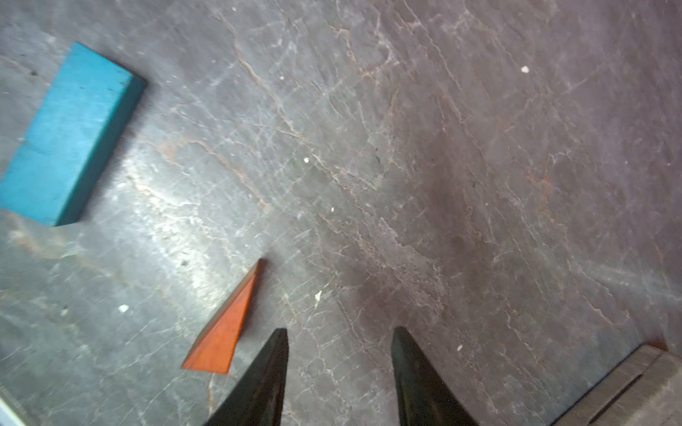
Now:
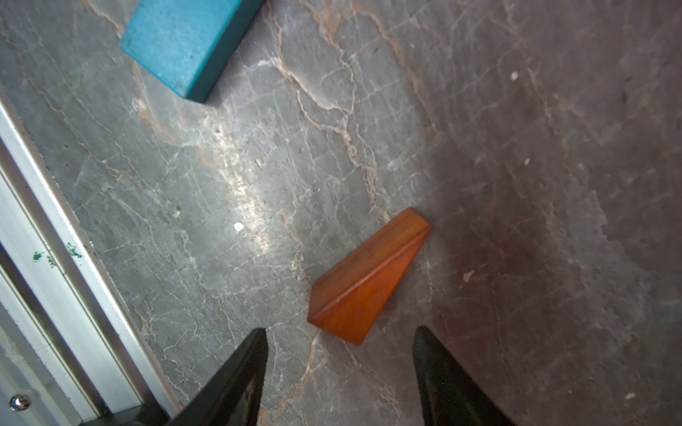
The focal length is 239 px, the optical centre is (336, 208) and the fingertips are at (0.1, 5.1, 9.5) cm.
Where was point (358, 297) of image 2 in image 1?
[216, 337]
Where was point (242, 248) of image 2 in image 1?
[130, 324]
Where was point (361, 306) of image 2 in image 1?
[220, 343]
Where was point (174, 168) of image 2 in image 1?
[57, 276]
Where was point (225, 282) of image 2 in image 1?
[119, 358]
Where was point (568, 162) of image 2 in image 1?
[359, 203]
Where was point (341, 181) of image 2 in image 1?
[203, 253]
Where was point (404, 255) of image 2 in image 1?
[243, 294]
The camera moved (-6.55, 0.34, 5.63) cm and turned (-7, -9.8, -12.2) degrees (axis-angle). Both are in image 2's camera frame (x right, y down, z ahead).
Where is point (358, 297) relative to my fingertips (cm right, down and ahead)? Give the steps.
Same point in image 1: (216, 337)
Lens distortion: small
Without the rotation = (216, 337) rotated by (7, 9.8, 12.2) degrees = (249, 274)
Disparity in x = 249 - 358 = -109 px
Pixels from centre = 249 - 336 = -87 px
Depth = (focal length * move right - pixels from centre * move ahead) / disparity = (239 * (-6.55) - (-87) * 5.63) / (-109) = (-1565.45 - (-489.81)) / (-109) = -1075.64 / (-109) = 9.9 cm
Right of the camera: about 0.9 cm
Down from the camera: about 3.4 cm
From the fingertips = (right, down, depth) - fingertips = (0.9, 3.4, 9.9) - (0.1, 5.1, 9.5) = (0.8, -1.7, 0.4) cm
Between the fingers? maybe
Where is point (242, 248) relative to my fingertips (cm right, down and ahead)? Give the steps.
Same point in image 1: (130, 324)
Lens distortion: small
Without the rotation = (130, 324) rotated by (7, 9.8, 12.2) degrees = (185, 244)
Disparity in x = 185 - 242 = -57 px
Pixels from centre = 185 - 336 = -151 px
Depth = (focal length * move right - pixels from centre * move ahead) / disparity = (239 * (-6.55) - (-151) * 5.63) / (-57) = (-1565.45 - (-850.13)) / (-57) = -715.32 / (-57) = 12.5 cm
Right of the camera = (x - centre x) * depth / focal length = (242 - 336) * 12.5 / 239 = -4.9 cm
Down from the camera = (y - centre y) * depth / focal length = (248 - 208) * 12.5 / 239 = 2.1 cm
From the fingertips = (right, down, depth) - fingertips = (-4.9, 2.1, 12.5) - (0.1, 5.1, 9.5) = (-5.0, -3.0, 3.0) cm
Between the fingers? no
